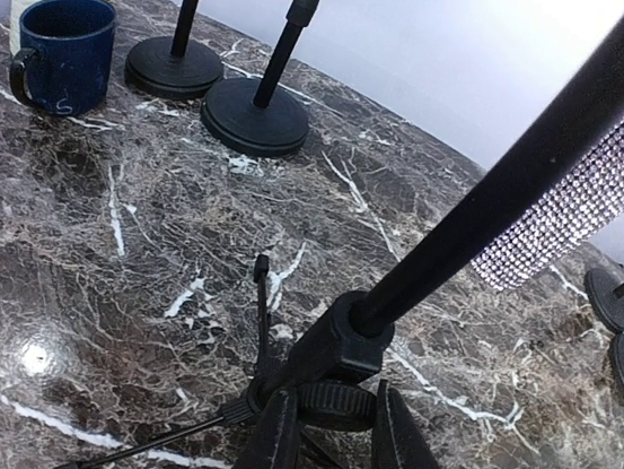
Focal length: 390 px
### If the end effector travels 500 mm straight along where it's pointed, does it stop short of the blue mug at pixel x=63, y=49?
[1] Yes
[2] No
2

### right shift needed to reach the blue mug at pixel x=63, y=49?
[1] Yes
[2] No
2

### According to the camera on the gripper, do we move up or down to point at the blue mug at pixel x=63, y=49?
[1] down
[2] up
2

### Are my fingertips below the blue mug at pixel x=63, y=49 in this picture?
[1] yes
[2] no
1

